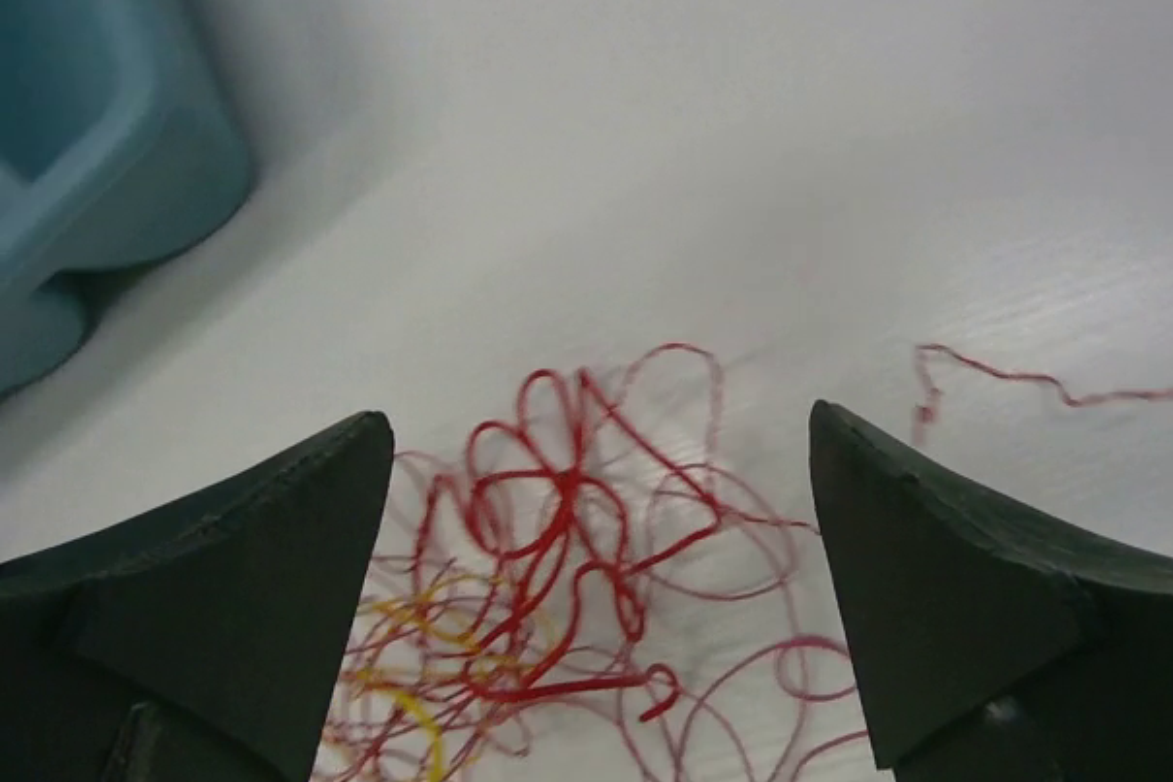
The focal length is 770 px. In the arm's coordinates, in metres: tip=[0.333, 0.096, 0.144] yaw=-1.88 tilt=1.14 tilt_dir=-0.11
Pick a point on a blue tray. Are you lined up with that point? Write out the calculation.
Blue tray: at (123, 148)
Where the gripper would land if lowered vertically: (754, 457)
Error right in the image ≈ -0.193 m
Error up in the image ≈ 0.108 m
Image right, in the arm's axes = (cos(yaw), sin(yaw)) = (cos(-1.88), sin(-1.88)) = (-0.304, -0.953)
Image up, in the arm's axes = (-sin(yaw), cos(yaw)) = (0.953, -0.304)
Move = error right × image right + error up × image up = -0.193 × (-0.304, -0.953) + 0.108 × (0.953, -0.304) = (0.162, 0.151) m
Target = tip + move = (0.333, 0.096) + (0.162, 0.151) = (0.495, 0.247) m
Length of the move = √(0.162² + 0.151²) = 0.221 m
Lined up (within 0.02 m)? 0.221 ≥ 0.02, so no
